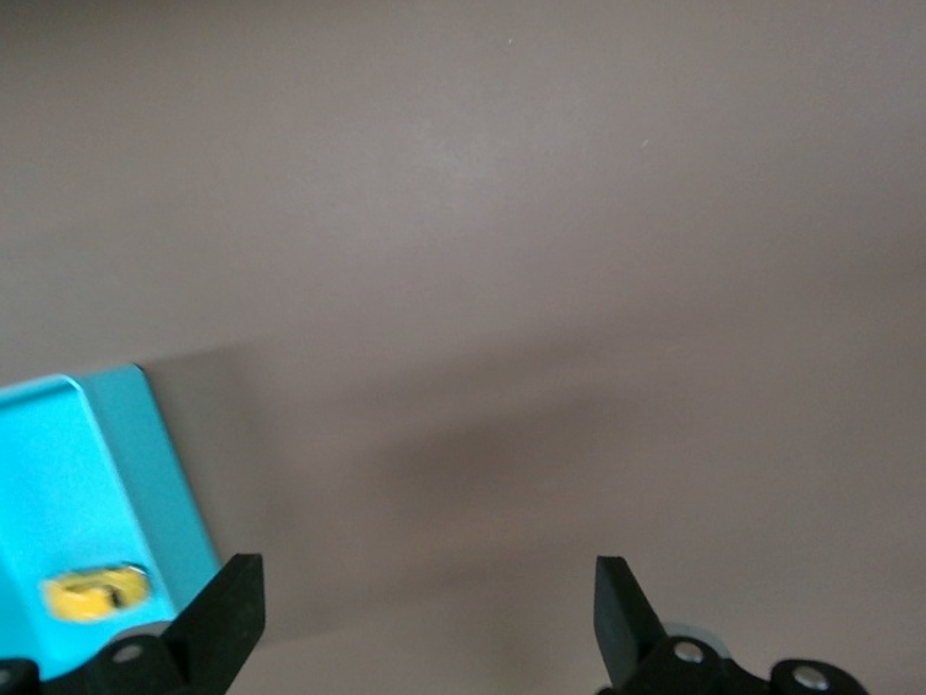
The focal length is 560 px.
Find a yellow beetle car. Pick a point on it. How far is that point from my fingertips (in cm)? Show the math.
Where the fingertips would meet: at (432, 566), depth ~ 16.4 cm
Yellow beetle car: at (91, 594), depth ~ 58.2 cm
Ahead = object depth - fingertip depth = 58.2 - 16.4 = 41.8 cm
Right of the fingertips ~ -38.3 cm
Down from the fingertips ~ 19.0 cm
Straight-line distance = sqrt(ahead**2 + right**2 + down**2) = sqrt(41.8**2 + (-38.3)**2 + 19.0**2) = 59.8 cm
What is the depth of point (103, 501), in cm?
59.6
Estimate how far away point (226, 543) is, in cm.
60.7
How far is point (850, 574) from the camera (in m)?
0.60
